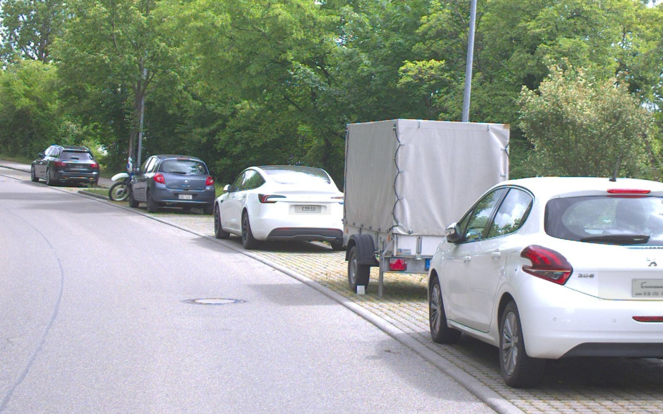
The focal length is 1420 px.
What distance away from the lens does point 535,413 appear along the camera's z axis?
352 inches

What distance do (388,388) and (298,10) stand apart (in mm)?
25744

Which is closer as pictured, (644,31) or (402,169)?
(402,169)

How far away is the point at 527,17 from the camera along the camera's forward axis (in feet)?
86.6

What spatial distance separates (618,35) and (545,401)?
1707 centimetres

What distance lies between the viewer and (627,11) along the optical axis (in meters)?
26.1

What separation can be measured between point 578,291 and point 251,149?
132 feet

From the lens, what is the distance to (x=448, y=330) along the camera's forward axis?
1236 cm

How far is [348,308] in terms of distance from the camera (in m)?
15.6

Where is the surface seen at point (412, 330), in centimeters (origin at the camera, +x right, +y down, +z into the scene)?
(77, 117, 1352)

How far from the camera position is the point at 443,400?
31.9 feet

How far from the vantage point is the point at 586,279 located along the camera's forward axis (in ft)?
30.7

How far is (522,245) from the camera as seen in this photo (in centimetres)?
1005

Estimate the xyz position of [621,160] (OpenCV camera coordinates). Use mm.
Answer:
(4465, -719, 21832)

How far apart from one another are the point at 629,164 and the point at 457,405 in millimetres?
13210

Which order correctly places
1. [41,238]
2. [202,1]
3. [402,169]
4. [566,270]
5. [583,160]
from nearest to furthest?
[566,270] < [402,169] < [583,160] < [41,238] < [202,1]

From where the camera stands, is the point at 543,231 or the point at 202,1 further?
the point at 202,1

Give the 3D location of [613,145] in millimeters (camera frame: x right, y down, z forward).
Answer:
(4347, -938, 21854)

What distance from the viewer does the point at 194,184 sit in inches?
1402

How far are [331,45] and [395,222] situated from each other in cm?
1963

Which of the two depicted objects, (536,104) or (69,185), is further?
(69,185)

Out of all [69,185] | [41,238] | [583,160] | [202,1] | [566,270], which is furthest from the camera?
[69,185]

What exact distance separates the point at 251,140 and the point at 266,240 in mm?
25888
